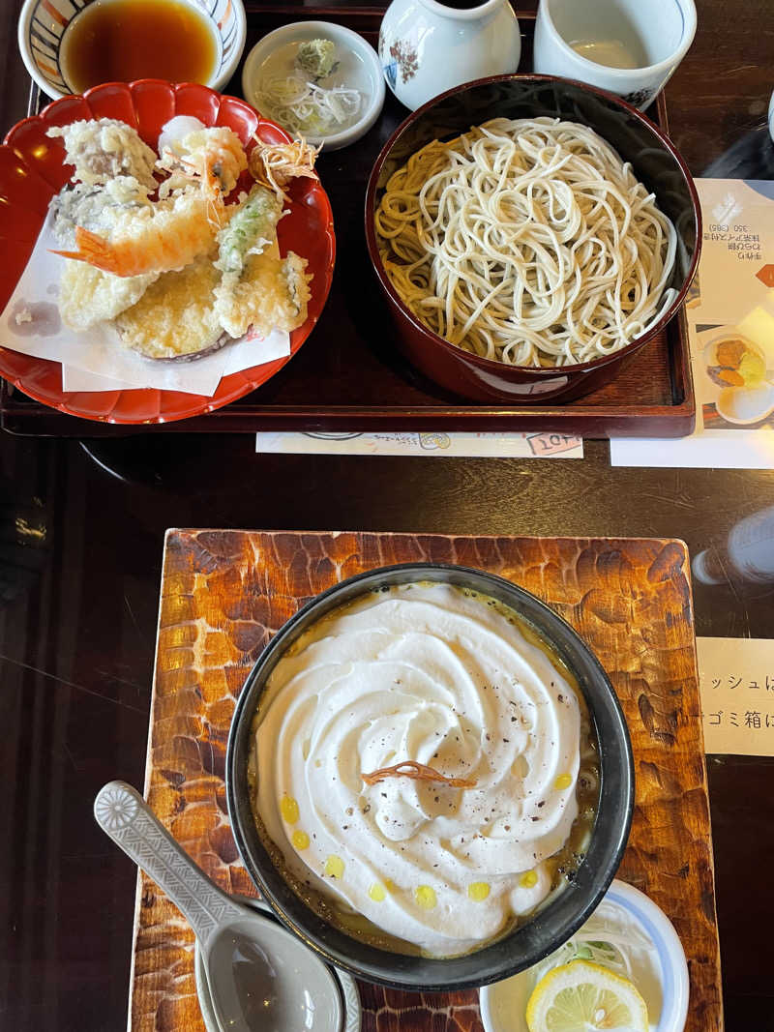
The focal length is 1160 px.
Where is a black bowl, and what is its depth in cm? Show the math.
Location: (542, 922)
Edge pixels: (431, 989), (464, 569)
Apparent size = sqrt((464 - 431)^2 + (989 - 569)^2) = 421 px
Physical size: about 16.3 cm
Distance = focal length * physical size / apparent size = 1160 * 16.3 / 421 = 44.9 cm
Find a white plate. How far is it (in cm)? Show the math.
Location: (345, 74)
Edge pixels: (257, 43), (383, 99)
Apparent size = sqrt((383 - 257)^2 + (99 - 43)^2) = 138 px
Physical size: about 7.4 cm
Distance = focal length * physical size / apparent size = 1160 * 7.4 / 138 = 62.2 cm
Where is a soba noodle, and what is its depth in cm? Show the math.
Location: (526, 244)
Edge pixels: (380, 204), (669, 279)
Apparent size = sqrt((669 - 380)^2 + (279 - 204)^2) = 299 px
Physical size: about 15.1 cm
Distance = focal length * physical size / apparent size = 1160 * 15.1 / 299 = 58.6 cm
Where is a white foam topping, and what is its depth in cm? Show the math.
Location: (438, 723)
Edge pixels: (376, 594), (466, 950)
Apparent size = sqrt((466 - 376)^2 + (950 - 594)^2) = 367 px
Physical size: about 14.5 cm
Distance = focal length * physical size / apparent size = 1160 * 14.5 / 367 = 45.8 cm
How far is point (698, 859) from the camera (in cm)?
50.8
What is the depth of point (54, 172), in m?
0.576
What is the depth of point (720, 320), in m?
0.613
